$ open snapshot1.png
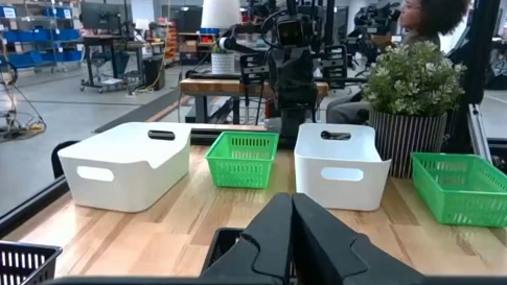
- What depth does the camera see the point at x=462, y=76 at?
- 66.0cm, roughly.
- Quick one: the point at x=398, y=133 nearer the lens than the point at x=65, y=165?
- No.
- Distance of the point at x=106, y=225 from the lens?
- 46.0cm or so.
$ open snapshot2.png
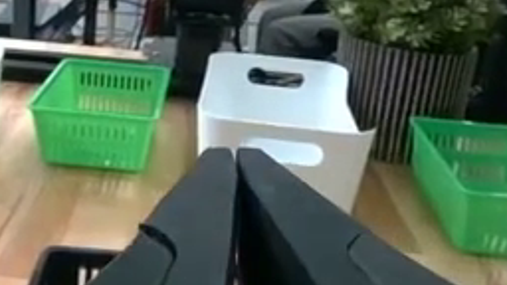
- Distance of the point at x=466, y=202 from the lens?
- I'd say 49.3cm.
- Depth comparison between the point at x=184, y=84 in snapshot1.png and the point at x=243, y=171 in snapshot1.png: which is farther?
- It's the point at x=184, y=84 in snapshot1.png.
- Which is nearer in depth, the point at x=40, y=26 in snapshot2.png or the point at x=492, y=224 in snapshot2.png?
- The point at x=492, y=224 in snapshot2.png, by the look of it.
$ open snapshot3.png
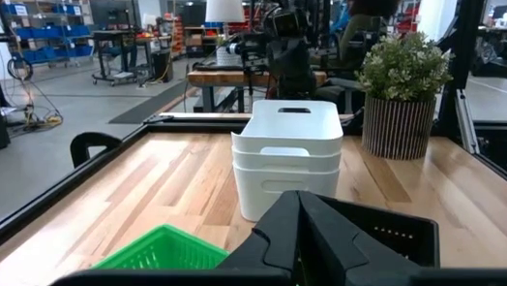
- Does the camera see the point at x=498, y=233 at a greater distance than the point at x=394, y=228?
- Yes.
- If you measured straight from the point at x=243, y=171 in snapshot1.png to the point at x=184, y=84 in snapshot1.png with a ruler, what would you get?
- approx 132.2cm
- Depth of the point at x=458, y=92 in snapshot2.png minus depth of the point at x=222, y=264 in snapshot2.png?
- 56.5cm behind.
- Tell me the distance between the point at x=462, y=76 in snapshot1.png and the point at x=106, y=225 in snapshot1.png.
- Roughly 69.1cm in a straight line.
